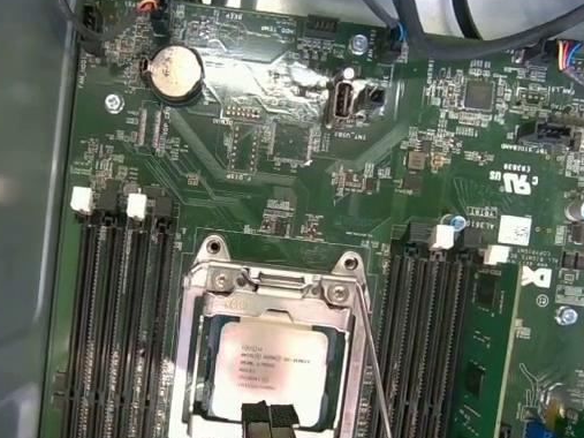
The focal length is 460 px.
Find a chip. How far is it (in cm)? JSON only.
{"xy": [479, 92], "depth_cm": 18.6}
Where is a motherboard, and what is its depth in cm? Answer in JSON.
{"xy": [339, 225], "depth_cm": 18.8}
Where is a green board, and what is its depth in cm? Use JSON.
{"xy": [251, 165], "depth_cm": 18.6}
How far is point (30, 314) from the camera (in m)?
0.174
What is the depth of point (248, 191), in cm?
18.6
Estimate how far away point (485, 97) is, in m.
0.186
